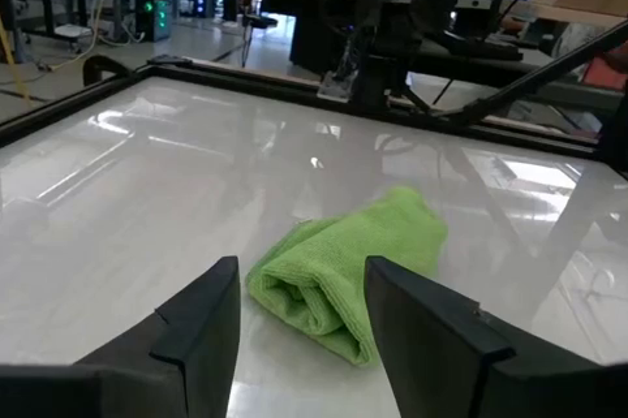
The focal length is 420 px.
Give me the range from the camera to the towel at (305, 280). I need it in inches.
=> 9.9 inches.
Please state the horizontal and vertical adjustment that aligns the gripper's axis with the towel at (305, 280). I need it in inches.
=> Right 0.6 inches, down 2.8 inches.
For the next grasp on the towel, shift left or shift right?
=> Right.
